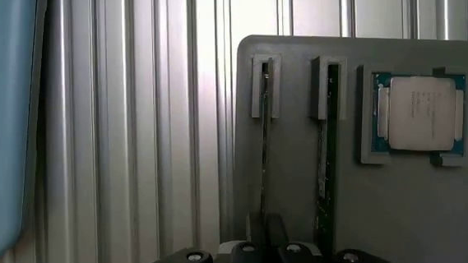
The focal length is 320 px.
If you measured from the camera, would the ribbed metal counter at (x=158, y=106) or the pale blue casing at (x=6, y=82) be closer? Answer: pale blue casing
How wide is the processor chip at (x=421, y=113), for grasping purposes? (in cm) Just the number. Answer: 3.9
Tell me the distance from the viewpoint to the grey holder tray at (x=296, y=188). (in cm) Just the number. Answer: 19.8
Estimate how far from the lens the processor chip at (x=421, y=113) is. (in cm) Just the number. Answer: 18.3
